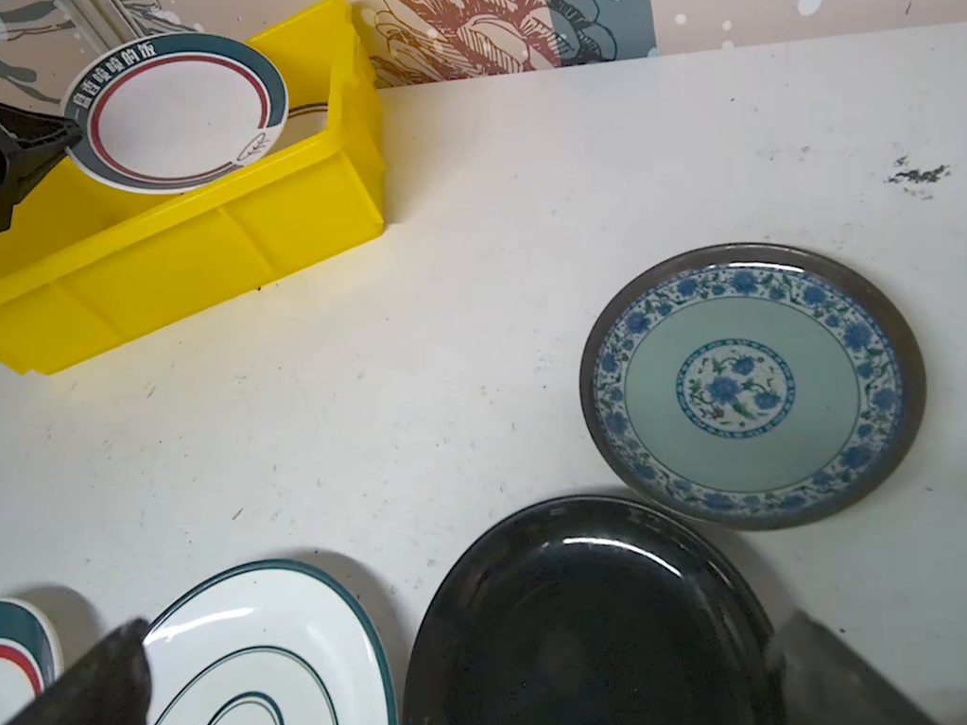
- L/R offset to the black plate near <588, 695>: right 4.7 cm
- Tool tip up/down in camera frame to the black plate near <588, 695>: down
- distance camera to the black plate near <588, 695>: 25.6 cm
